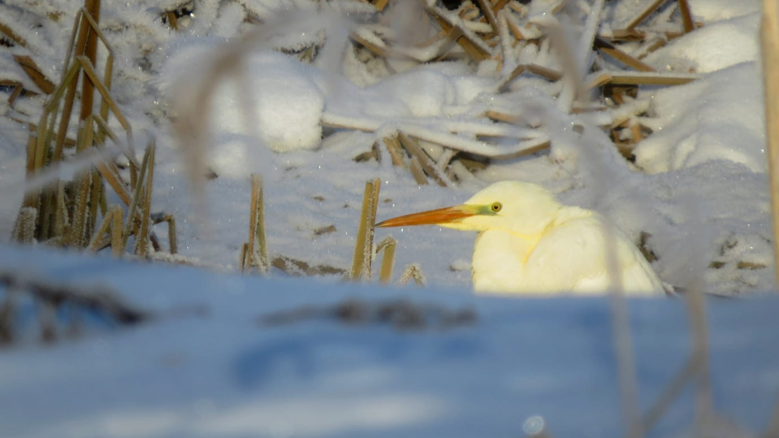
- How long is the broken reed stem located at (146,202) in reality in m? Just the number.
= 0.14
